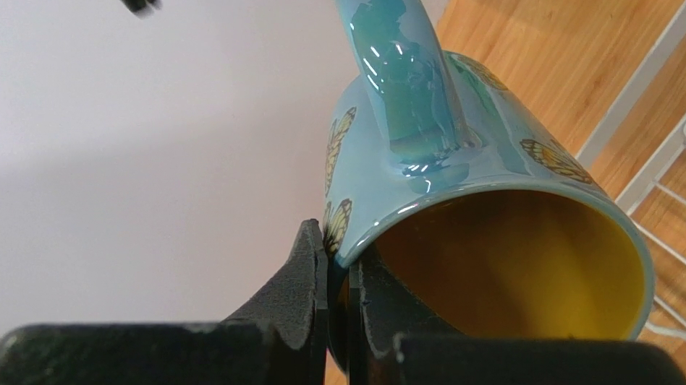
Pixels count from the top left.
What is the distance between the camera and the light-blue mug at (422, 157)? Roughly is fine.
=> 11 cm.
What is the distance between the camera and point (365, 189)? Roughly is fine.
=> 12 cm.
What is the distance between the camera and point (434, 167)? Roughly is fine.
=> 11 cm.
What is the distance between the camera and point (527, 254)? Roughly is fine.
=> 16 cm.
